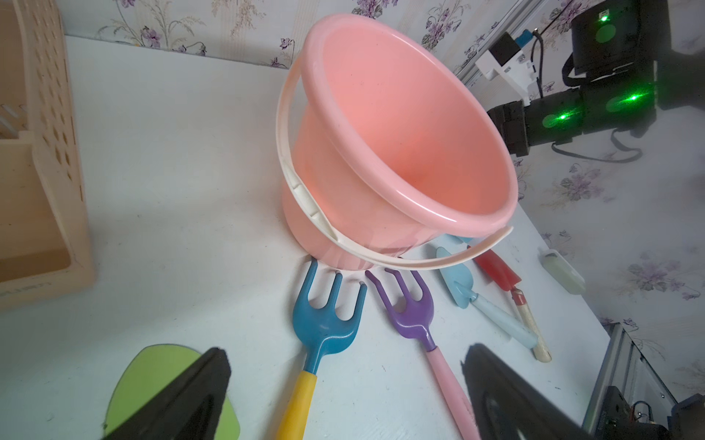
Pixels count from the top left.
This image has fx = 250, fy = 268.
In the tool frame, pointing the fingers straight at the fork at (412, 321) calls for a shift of 8cm to the right and 16cm down.
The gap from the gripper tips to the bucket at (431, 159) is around 27cm.
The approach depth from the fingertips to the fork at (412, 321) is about 16cm.
